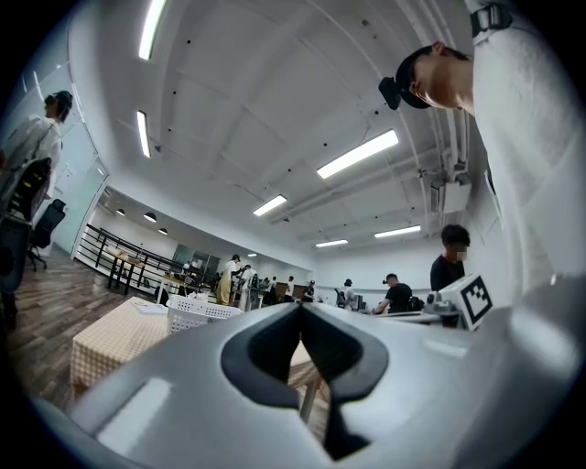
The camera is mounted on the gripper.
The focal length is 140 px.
distance from the spot at (x=290, y=265) to the spot at (x=216, y=263)? In centimeters, please. Round it.
348 centimeters
distance camera the spot at (x=419, y=263)
In centimeters, please. Round it.
350 centimeters
The spot at (x=217, y=159) or the spot at (x=194, y=134): which one is nearer the camera?
The spot at (x=194, y=134)
Please determine how far apart the spot at (x=333, y=249) and the spot at (x=194, y=134) are. In centimeters, please. Round it.
578 centimeters
What depth does the camera see the spot at (x=333, y=249) at? In centimeters, please. Round it.
557 centimeters
Find the depth of the spot at (x=290, y=265). In centimeters, please. Round it.
565 centimeters
Tell me the distance between the camera and the spot at (x=216, y=263). In centimeters, please. Round it.
584 centimeters
Would you say the spot at (x=351, y=182) lies more than 100 centimeters from where the camera is? True or false?
True
